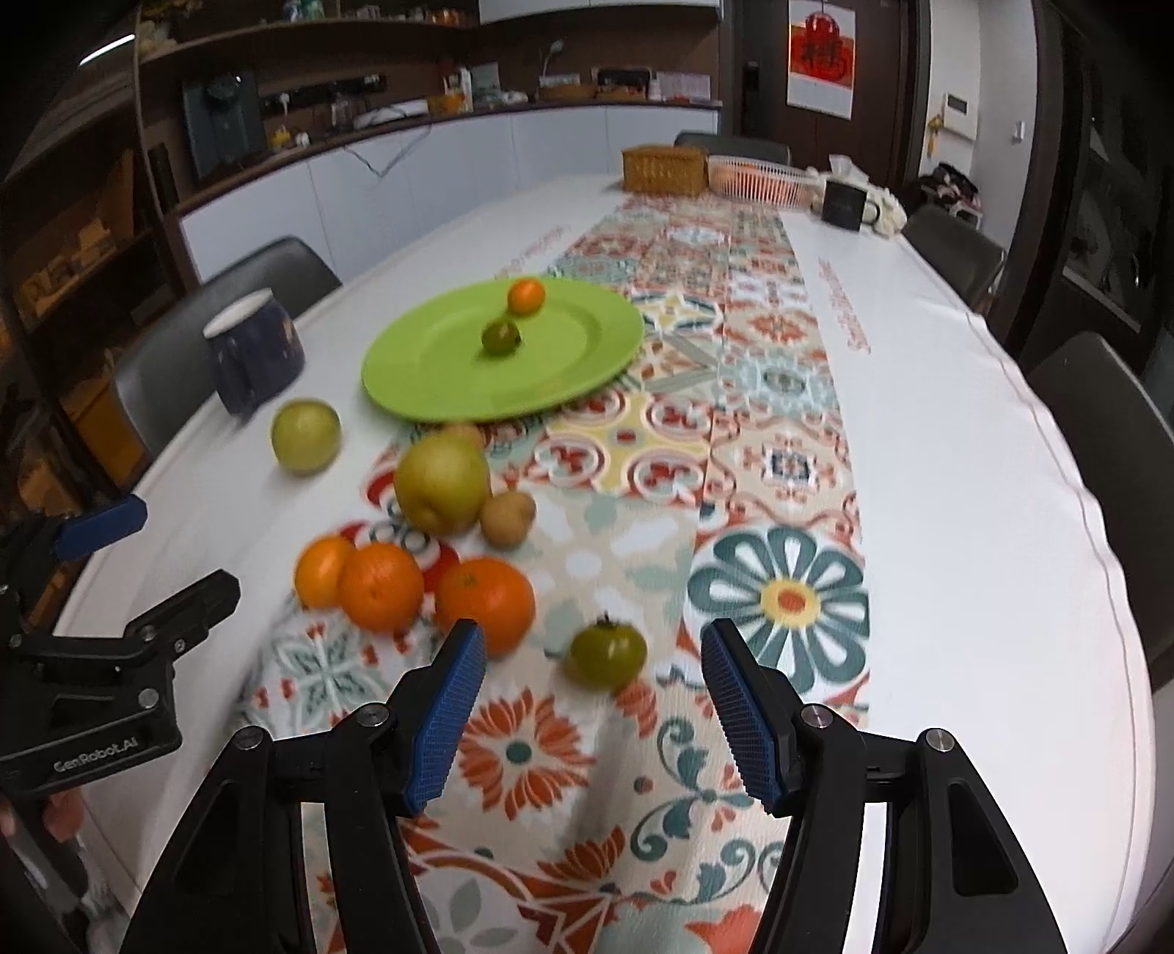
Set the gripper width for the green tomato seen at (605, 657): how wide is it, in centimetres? About 3 centimetres
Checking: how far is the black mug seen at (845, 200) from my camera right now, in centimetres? About 62 centimetres
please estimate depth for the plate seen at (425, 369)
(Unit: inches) About 13 inches
